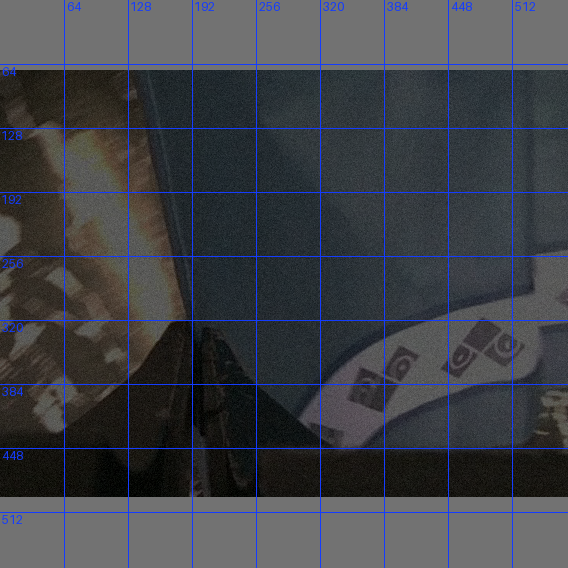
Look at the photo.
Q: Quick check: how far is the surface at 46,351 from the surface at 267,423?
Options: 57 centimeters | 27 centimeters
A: 27 centimeters
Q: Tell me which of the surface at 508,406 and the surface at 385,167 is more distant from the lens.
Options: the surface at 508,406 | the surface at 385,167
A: the surface at 508,406
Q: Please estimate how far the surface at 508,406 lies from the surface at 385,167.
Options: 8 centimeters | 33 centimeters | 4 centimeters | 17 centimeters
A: 17 centimeters
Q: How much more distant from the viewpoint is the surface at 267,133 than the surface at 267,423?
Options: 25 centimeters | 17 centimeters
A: 17 centimeters
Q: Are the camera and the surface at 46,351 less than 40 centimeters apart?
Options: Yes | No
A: Yes
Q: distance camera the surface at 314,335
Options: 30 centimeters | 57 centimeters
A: 30 centimeters
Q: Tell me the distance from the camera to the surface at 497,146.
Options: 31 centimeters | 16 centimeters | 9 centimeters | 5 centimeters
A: 31 centimeters
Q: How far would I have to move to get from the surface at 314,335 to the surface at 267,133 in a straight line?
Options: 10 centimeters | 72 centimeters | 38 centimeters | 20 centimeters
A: 10 centimeters
